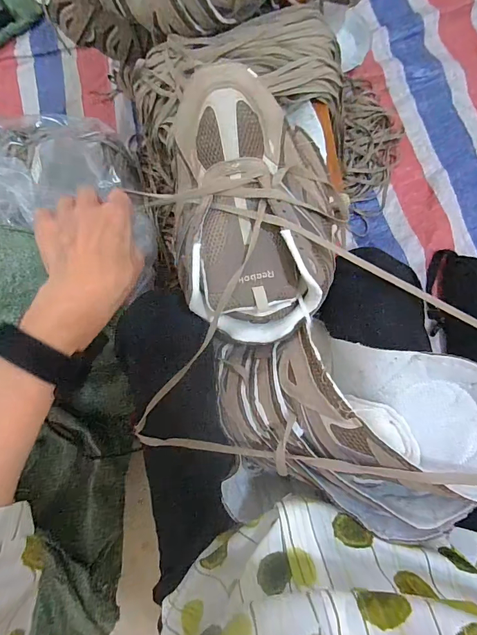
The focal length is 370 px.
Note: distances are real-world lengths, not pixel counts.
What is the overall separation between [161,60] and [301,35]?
0.186 metres

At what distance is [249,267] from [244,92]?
15.0 cm

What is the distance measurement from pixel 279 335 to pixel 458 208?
636mm

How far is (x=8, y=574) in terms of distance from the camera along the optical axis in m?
0.232

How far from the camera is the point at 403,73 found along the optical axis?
2.604ft

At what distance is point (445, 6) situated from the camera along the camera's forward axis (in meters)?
0.806

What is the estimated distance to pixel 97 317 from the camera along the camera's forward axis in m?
0.263

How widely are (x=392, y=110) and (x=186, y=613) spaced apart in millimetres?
933

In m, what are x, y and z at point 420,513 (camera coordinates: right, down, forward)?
(0.146, 0.157, 0.293)

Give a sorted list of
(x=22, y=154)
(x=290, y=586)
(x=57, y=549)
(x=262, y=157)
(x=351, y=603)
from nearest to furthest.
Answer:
1. (x=351, y=603)
2. (x=290, y=586)
3. (x=262, y=157)
4. (x=57, y=549)
5. (x=22, y=154)

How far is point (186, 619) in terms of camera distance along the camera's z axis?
0.335 metres

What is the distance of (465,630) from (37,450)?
1.444 feet

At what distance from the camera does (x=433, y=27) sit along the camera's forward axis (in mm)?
771

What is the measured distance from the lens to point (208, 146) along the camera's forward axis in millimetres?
331

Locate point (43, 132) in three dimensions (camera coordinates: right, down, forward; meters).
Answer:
(-0.401, -0.384, 0.755)

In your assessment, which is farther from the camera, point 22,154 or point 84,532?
point 22,154

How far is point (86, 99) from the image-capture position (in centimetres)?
89.6

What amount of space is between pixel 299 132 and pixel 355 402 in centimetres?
34.8

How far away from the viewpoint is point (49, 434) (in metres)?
0.461

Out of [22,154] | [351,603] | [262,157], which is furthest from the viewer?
[22,154]

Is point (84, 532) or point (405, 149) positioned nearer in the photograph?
point (84, 532)

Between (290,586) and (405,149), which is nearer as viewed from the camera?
(290,586)

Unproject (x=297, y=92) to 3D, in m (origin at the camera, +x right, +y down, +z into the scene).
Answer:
(0.079, -0.300, 0.483)
